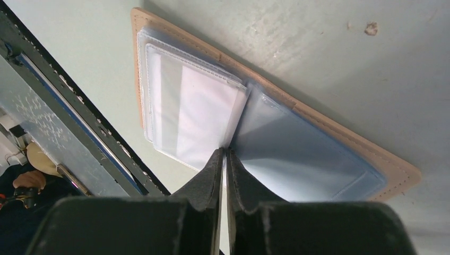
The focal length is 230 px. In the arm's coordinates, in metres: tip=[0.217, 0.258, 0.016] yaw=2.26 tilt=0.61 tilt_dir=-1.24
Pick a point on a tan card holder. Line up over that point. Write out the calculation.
Tan card holder: pixel (402, 173)
Spot straight below the gripper: (230, 147)
Gap right in the image ≈ 0.086 m
Gap up in the image ≈ 0.032 m (measured in the arm's xy plane; from this camera angle, the point appears below the landing spot)
Image right, in the arm's axes = (cos(yaw), sin(yaw)) = (cos(2.26), sin(2.26)) = (-0.636, 0.772)
Image up, in the arm's axes = (-sin(yaw), cos(yaw)) = (-0.772, -0.636)
Move = gap right × image right + gap up × image up = 0.086 × (-0.636, 0.772) + 0.032 × (-0.772, -0.636) = (-0.079, 0.046) m
New position = tip + move = (0.217, 0.258) + (-0.079, 0.046) = (0.138, 0.304) m
Distance to move = √((-0.079)² + 0.046²) = 0.091 m
Already lined up (within 0.02 m)? 0.091 ≥ 0.02, so no
